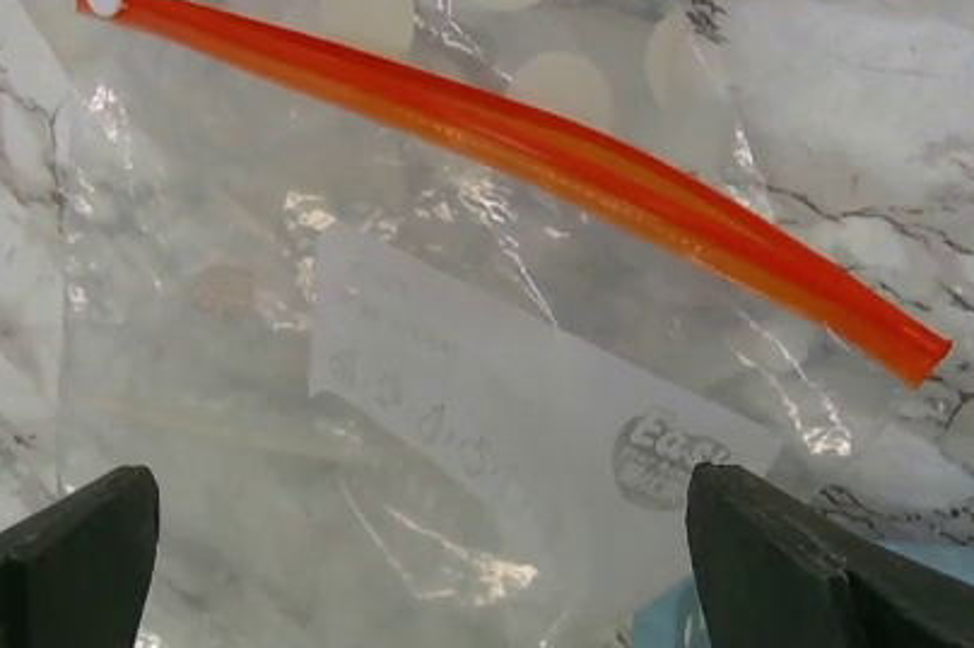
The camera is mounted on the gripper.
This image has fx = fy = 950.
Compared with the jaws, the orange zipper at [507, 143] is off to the right.
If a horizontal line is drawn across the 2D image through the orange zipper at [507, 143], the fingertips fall below it.
